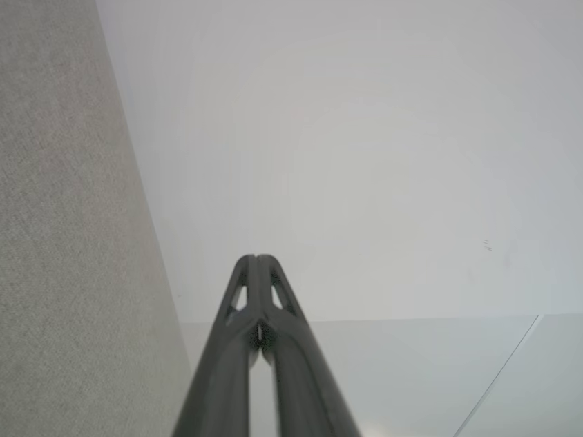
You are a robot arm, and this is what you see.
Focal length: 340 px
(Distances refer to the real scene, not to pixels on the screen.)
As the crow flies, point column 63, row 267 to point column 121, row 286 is 10.0 cm.
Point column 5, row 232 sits 16.8 cm from the camera.
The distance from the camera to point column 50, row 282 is 20.4 cm.
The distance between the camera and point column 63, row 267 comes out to 21.9 cm.
